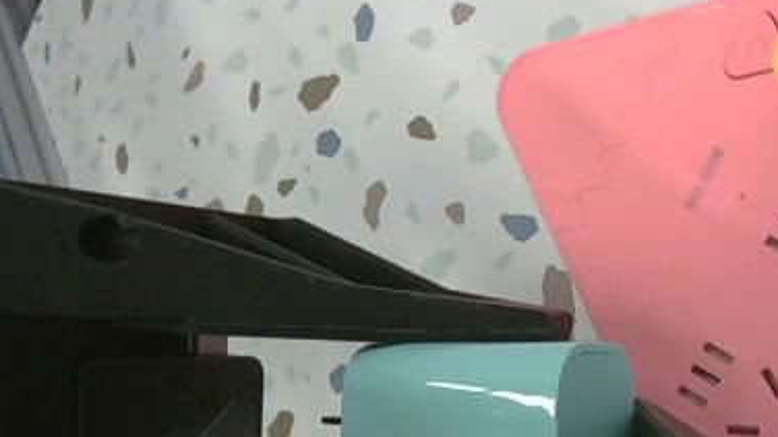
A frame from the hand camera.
Input: Of the gripper's right or left sides in the wrist camera view, which one lacks the pink triangular power strip?
Output: Left.
Input: If the left half of the photo were blacked out, could you still see the pink triangular power strip?
Output: Yes.
